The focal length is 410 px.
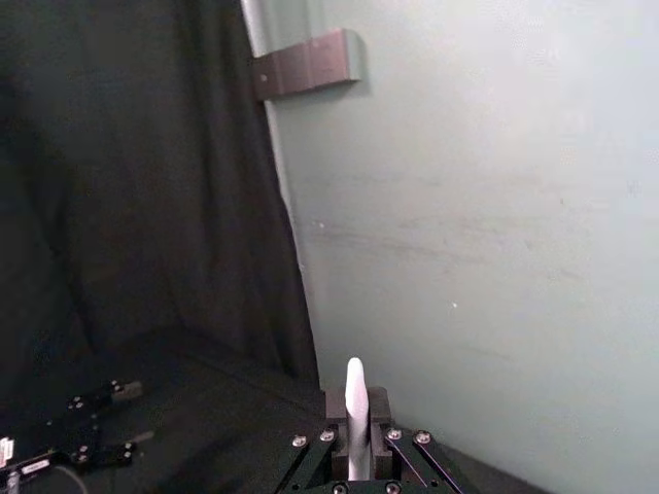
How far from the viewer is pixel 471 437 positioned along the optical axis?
0.855 metres

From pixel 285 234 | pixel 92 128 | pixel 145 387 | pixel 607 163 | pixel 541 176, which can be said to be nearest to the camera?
pixel 607 163

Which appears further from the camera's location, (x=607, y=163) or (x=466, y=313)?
(x=466, y=313)

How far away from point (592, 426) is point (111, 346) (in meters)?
0.947

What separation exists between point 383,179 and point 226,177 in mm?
364

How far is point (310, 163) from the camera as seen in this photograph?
908 millimetres

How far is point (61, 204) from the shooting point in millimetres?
773

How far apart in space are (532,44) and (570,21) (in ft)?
0.164

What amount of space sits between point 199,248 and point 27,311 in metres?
0.346

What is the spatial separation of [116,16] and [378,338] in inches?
33.38

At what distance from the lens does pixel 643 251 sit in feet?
1.834

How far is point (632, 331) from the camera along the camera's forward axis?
23.55 inches

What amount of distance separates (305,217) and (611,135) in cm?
61.9

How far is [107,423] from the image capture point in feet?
2.098

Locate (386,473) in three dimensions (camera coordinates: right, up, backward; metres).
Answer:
(0.019, -0.077, -0.136)

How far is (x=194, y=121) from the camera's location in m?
0.871

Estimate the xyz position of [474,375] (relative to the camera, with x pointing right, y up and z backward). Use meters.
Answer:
(0.288, -0.253, -0.801)

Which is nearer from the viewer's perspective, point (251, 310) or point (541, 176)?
point (541, 176)

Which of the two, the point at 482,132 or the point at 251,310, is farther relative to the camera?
the point at 251,310

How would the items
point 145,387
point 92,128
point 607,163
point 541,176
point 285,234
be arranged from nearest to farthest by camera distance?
point 607,163 → point 541,176 → point 145,387 → point 92,128 → point 285,234

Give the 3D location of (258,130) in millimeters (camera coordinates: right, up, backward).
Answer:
(-159, 266, -917)

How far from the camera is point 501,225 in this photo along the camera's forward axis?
0.675 meters

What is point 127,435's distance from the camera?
603mm
